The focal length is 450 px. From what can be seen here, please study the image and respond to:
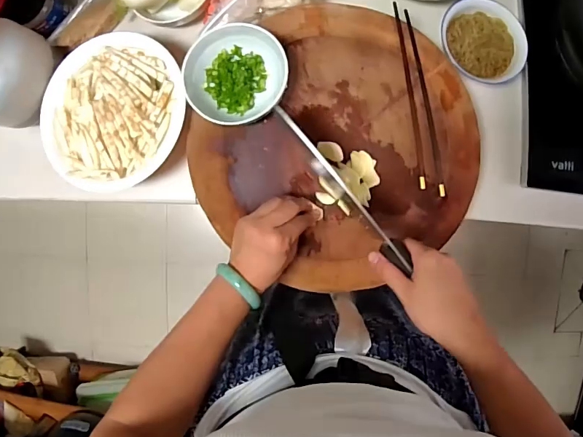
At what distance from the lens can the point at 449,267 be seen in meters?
0.424

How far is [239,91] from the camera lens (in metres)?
0.531

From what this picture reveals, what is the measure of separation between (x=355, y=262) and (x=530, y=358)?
1.344 meters

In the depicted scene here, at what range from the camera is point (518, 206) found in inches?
23.98

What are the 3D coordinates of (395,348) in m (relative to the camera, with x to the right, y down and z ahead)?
(0.104, 0.128, 0.427)

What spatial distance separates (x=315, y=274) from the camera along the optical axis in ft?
1.828

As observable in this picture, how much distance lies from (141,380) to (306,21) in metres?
0.465

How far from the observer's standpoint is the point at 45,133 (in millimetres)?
546

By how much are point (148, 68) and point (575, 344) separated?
1704mm

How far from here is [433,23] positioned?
1.772 ft

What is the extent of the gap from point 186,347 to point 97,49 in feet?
1.339

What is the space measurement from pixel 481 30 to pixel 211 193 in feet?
1.408

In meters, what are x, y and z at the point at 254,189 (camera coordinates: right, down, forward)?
(-0.046, -0.036, 0.557)

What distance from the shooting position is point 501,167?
60.1cm

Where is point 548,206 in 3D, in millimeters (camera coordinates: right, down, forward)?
(389, -26, 603)

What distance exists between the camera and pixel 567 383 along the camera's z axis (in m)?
1.454

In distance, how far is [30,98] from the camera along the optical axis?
0.532 meters
